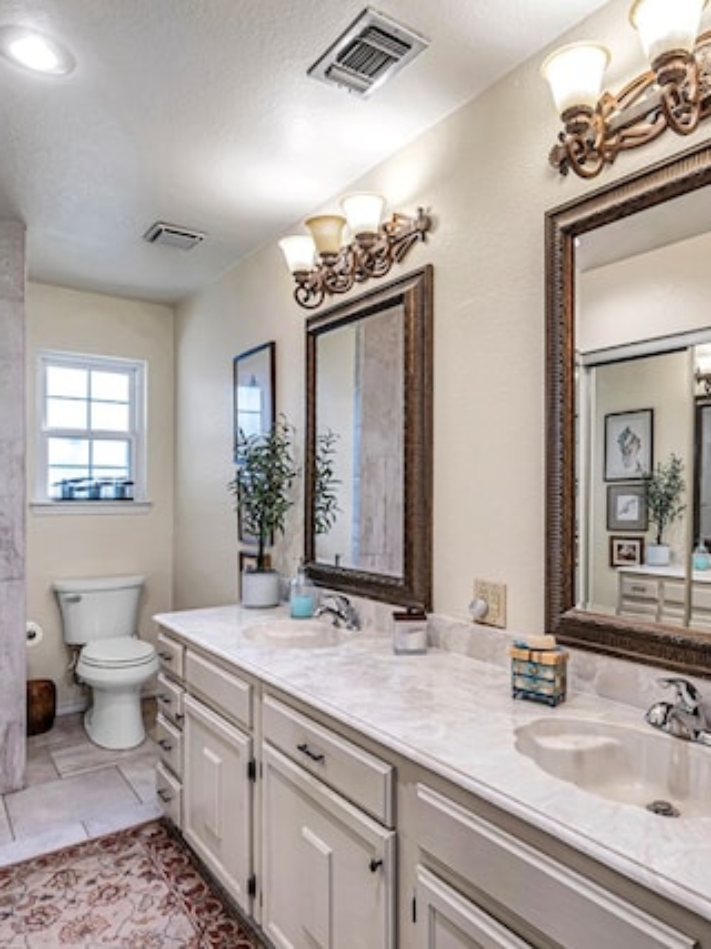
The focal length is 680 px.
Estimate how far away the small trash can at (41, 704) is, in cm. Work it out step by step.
Edges: (41, 678), (41, 734)
Physical size ~ 29.2 cm
Size in pixels = 734 - 678 = 56 px
Distance from the camera = focal length * physical size / size in pixels = 680 * 29.2 / 56 = 354.6 cm
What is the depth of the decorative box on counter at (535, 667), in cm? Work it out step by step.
Edges: (549, 635), (549, 706)
Physical size ~ 16.1 cm
Size in pixels = 706 - 635 = 71 px
Distance from the camera = focal length * physical size / size in pixels = 680 * 16.1 / 71 = 154.2 cm
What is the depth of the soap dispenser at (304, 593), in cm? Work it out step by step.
Edges: (302, 568), (302, 619)
Physical size ~ 19.5 cm
Size in pixels = 619 - 568 = 51 px
Distance from the camera = focal length * physical size / size in pixels = 680 * 19.5 / 51 = 260.0 cm
